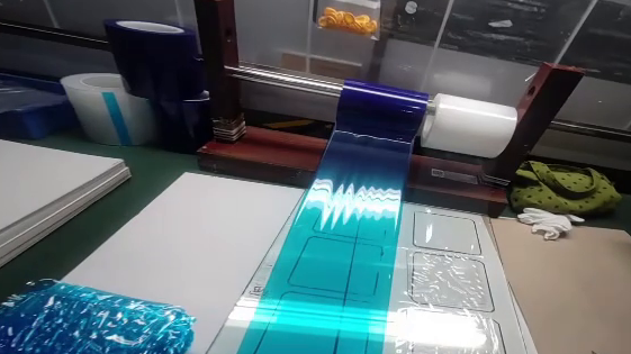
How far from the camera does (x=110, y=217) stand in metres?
0.552

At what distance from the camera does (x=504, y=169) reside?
1.908ft

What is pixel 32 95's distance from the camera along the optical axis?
75.3cm

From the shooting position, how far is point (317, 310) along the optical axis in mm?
408

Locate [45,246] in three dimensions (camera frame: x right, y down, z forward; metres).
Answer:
(-0.329, 0.119, 0.509)

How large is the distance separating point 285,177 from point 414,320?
384 millimetres

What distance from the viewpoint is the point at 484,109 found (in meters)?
0.532

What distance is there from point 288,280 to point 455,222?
315mm

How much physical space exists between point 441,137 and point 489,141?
0.080 metres

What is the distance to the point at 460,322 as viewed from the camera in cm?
38.4

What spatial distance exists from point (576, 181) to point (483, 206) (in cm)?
30.8

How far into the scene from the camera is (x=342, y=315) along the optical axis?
39.8 cm

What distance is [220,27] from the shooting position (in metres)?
0.559

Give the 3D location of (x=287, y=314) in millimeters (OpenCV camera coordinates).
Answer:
(-32, 210, 397)

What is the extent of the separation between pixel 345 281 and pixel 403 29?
0.553m

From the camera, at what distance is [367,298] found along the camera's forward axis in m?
0.426

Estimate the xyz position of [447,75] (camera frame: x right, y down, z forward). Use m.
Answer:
(0.262, -0.268, 0.683)

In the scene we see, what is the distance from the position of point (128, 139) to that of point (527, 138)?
717 millimetres
